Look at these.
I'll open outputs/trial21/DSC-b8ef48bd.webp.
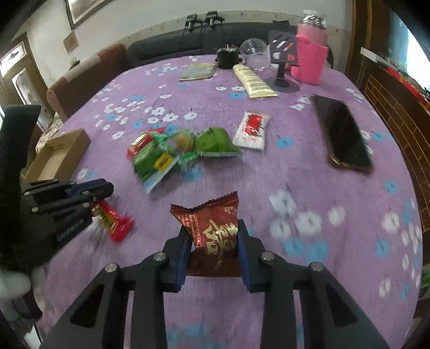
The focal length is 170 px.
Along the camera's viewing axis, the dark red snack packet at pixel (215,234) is 98 mm out.
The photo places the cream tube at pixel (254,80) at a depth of 263 mm.
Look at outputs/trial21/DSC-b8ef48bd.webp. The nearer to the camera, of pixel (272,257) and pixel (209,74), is pixel (272,257).
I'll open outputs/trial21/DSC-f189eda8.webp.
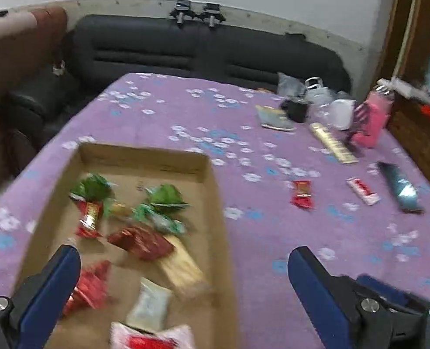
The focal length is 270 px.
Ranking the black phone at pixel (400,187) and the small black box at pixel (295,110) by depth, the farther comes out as the small black box.
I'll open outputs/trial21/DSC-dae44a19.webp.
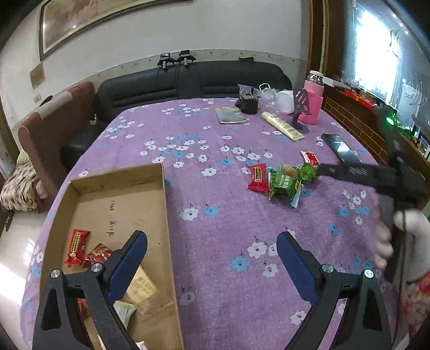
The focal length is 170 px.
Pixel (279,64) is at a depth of 1376 mm.
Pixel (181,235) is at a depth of 211 mm.
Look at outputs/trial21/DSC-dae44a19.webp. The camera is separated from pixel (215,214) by 237 mm.
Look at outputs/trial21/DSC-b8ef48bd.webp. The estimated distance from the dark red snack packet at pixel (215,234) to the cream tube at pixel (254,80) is 286 mm.
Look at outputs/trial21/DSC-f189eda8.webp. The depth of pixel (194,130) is 531 mm.
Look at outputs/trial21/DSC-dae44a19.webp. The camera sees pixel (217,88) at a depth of 1280 mm.
